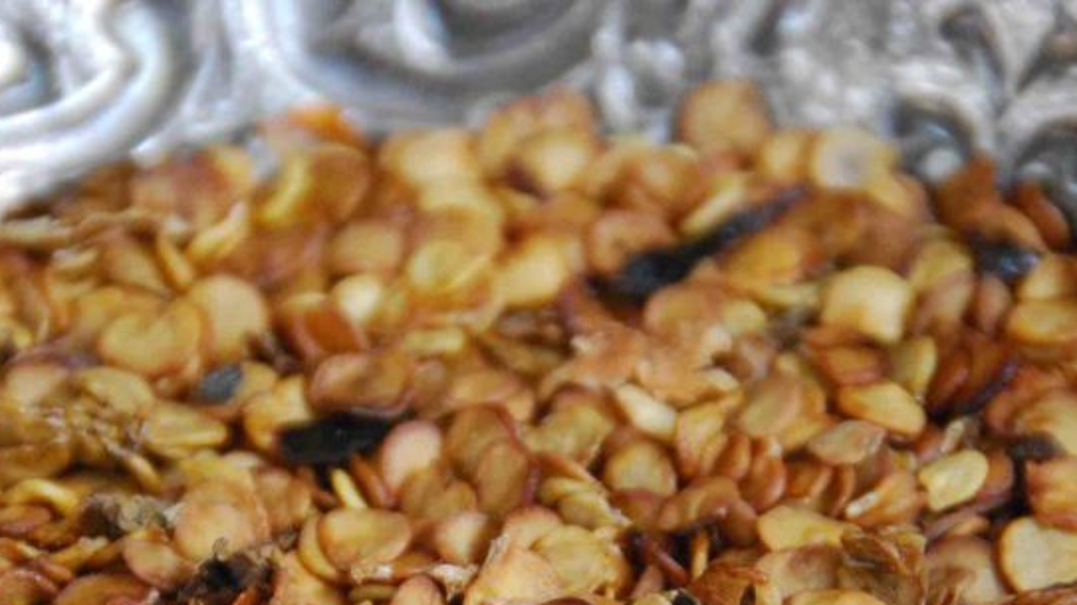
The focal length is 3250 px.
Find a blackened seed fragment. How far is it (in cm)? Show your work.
Position in the image: (689, 252)
Endpoints: (605, 294), (796, 197)
Apparent size = √((796 - 605)² + (294 - 197)²) = 214 px
Physical size ≈ 1.1 cm
Distance = focal length · physical size / apparent size = 3250 · 1.1 / 214 = 16.7 cm
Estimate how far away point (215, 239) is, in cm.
16.4
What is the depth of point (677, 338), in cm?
15.8
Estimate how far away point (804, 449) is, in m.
0.151
